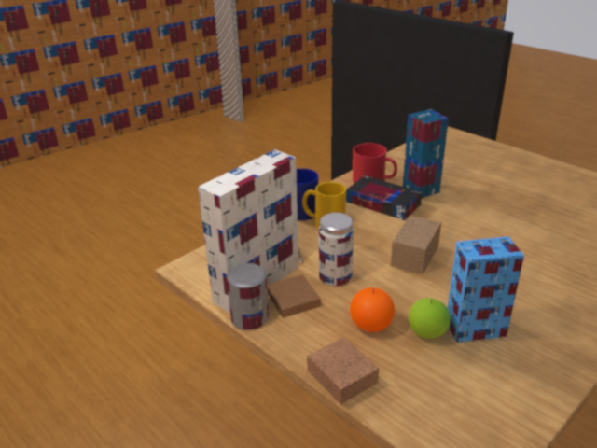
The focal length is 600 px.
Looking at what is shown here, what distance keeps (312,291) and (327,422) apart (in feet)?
2.836

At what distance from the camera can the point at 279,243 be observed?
123.0 cm

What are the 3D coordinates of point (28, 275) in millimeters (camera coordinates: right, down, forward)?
(-1178, 226, 2615)

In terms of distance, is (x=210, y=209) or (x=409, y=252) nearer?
(x=210, y=209)

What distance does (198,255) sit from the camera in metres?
1.366

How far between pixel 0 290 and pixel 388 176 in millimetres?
1802

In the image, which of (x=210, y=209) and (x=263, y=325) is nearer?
(x=210, y=209)

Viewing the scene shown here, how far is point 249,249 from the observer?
1162 mm

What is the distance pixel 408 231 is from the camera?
131.0cm

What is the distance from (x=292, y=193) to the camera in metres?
1.207

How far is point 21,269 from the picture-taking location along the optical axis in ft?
8.718

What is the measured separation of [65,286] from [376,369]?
1.904 metres

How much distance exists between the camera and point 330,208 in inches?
54.59

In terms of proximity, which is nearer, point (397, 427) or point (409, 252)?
point (397, 427)

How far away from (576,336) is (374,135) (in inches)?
66.81

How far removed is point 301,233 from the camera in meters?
1.433

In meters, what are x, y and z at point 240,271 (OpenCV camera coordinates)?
(-0.109, 0.088, 1.126)

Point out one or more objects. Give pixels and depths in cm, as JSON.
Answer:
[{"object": "box", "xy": [424, 151], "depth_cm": 149.1}, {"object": "mug", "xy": [326, 202], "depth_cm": 138.0}]
